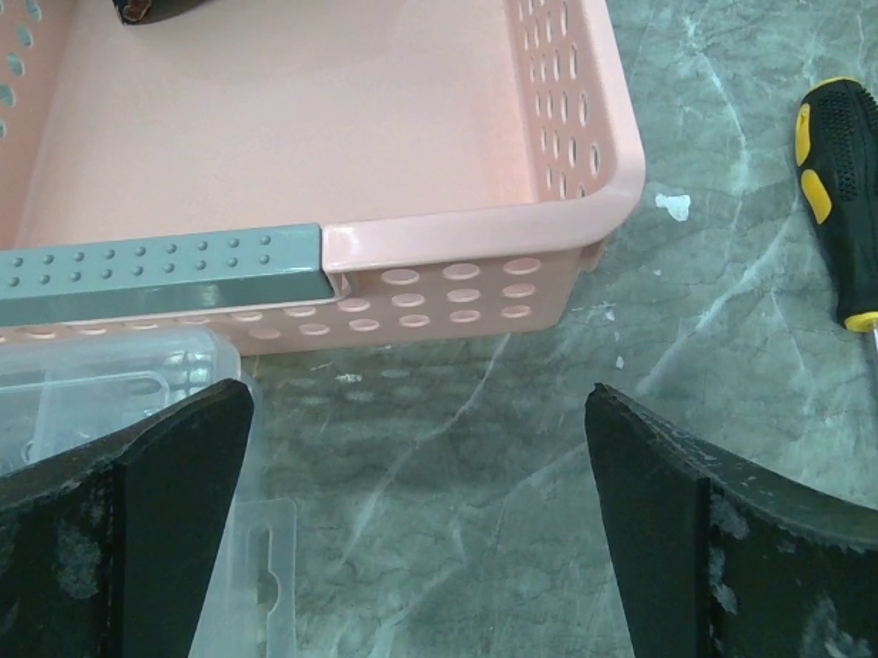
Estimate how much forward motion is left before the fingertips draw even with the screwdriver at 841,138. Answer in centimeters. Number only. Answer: 8.4
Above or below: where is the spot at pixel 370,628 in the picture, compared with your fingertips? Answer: below
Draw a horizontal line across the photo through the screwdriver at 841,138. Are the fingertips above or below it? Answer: below
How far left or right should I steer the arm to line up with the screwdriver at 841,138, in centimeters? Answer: right 13.1
